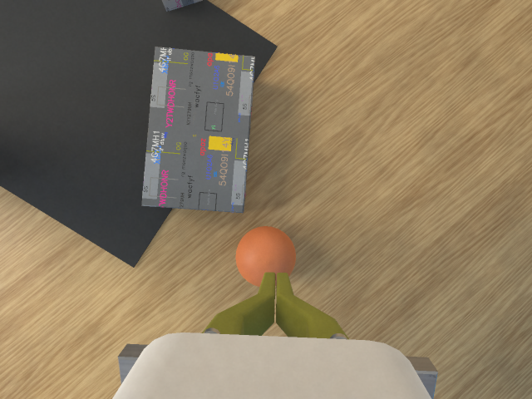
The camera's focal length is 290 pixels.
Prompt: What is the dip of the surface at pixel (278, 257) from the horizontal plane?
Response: 22°

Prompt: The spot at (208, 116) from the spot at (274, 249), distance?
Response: 0.127 m

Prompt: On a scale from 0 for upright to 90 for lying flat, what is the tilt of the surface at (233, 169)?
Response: 90°

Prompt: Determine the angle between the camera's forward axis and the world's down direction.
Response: 3°

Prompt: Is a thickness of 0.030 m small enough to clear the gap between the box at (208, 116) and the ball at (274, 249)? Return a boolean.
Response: False

